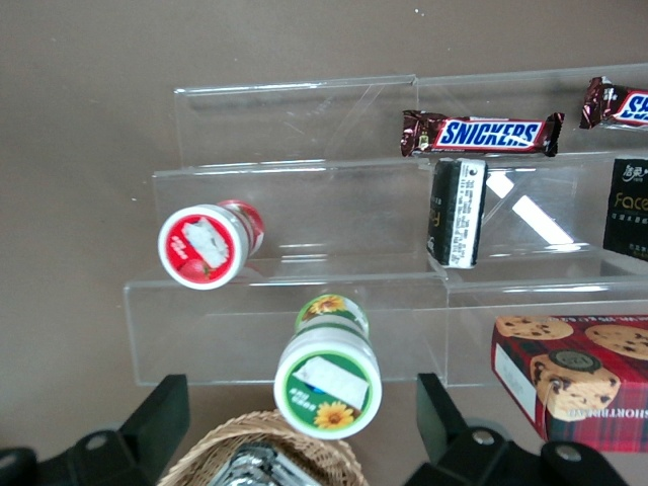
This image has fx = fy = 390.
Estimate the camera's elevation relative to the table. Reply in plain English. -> The camera is at 0.411 meters.
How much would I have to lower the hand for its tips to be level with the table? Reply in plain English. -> I'd estimate 0.268 meters.
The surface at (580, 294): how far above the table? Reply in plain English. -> Its height is 0.145 meters.
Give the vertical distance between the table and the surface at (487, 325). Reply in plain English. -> It's 0.144 meters up.
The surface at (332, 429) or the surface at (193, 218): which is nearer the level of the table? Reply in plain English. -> The surface at (193, 218) is lower.
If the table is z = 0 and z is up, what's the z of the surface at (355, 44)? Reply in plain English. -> It's 0.000 meters up.
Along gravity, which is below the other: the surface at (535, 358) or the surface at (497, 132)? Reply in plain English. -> It's the surface at (497, 132).
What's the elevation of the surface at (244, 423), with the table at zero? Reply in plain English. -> Its height is 0.036 meters.
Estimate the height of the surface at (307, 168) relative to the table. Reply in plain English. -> It's 0.000 meters up.
